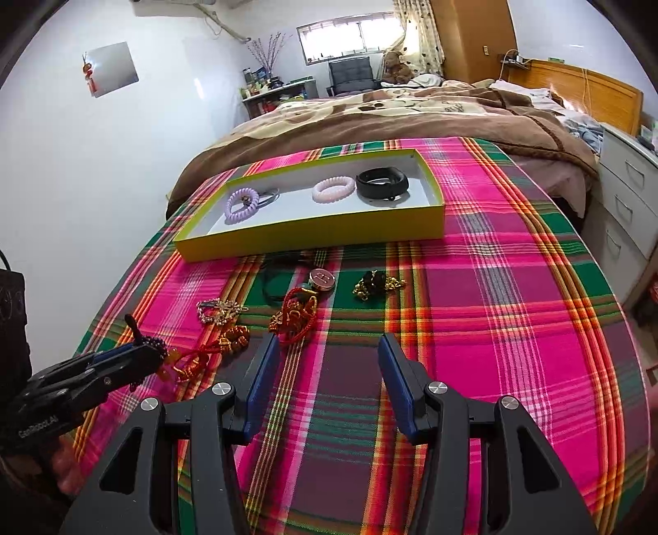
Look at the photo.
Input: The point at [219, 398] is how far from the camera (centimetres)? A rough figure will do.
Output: 7
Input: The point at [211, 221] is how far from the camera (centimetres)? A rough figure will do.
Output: 32
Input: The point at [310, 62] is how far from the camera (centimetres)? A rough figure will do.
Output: 212
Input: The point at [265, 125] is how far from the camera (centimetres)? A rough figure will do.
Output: 92
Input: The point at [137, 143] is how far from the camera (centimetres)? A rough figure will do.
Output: 111
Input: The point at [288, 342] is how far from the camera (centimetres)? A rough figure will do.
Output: 16
